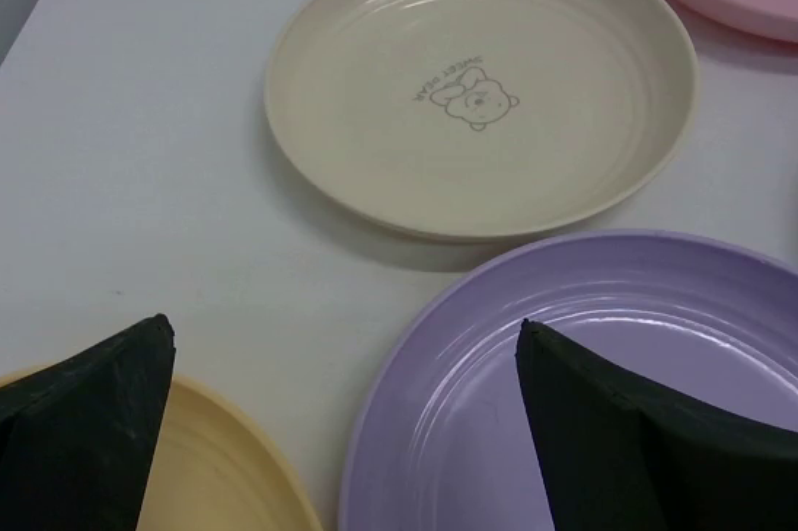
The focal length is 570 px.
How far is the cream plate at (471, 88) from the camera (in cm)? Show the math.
True size ~ 19.7 cm
Opposite edges: (265, 88), (695, 88)
Size in the image = 695 - 265 = 430 px
Distance = focal length * true size / size in the image = 570 * 19.7 / 430 = 26.1 cm
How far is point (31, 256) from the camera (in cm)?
26.4
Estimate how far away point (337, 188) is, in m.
0.26
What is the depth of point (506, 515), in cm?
18.5
